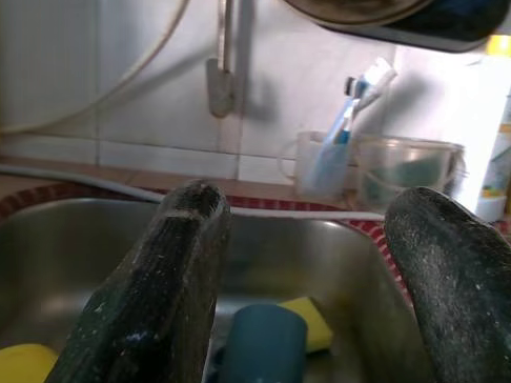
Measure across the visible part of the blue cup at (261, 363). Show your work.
True size ≈ 7.9 cm
Edge pixels: (221, 359), (304, 369)
Apparent size = √((304 - 221)² + (369 - 359)²) = 84 px
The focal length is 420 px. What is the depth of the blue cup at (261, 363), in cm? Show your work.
Distance = focal length · true size / apparent size = 420 · 7.9 / 84 = 39.5 cm
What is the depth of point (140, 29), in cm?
51.8
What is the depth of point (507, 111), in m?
0.468
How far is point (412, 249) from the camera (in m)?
0.091
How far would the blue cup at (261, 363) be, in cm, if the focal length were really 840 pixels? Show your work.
Distance = focal length · true size / apparent size = 840 · 7.9 / 84 = 79.0 cm
